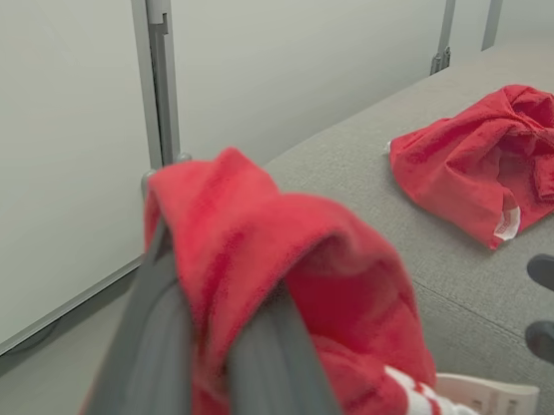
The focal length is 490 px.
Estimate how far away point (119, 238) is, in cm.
84.6
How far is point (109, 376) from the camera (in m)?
0.061
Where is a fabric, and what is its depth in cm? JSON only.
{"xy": [488, 167], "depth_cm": 46.1}
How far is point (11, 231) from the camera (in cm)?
69.0
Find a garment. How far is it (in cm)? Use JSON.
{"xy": [258, 236], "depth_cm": 7.7}
